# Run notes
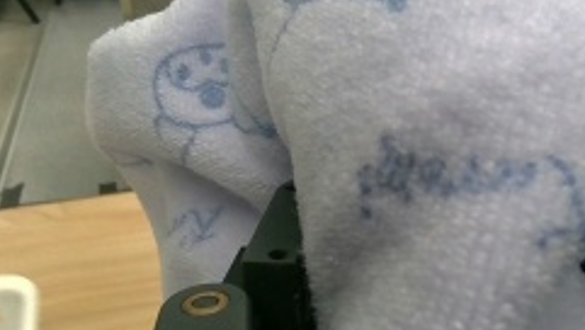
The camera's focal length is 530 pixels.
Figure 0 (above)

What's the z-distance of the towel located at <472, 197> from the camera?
~5.9 cm
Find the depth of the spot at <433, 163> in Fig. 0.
~6.1 cm
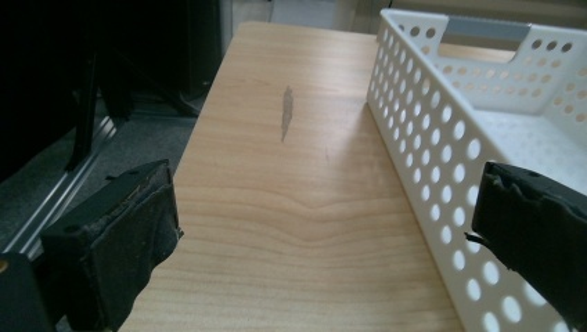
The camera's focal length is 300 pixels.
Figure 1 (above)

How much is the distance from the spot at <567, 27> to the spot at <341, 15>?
~108.1 cm
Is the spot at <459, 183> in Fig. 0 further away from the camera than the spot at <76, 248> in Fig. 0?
No
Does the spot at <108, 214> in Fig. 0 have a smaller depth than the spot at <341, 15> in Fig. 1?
Yes
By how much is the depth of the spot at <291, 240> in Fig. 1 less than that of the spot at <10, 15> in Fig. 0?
299.9 cm
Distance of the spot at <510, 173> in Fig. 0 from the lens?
~5.8 cm
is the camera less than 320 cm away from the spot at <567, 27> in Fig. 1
Yes
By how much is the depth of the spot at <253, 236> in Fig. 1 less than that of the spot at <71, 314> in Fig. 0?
17.5 cm
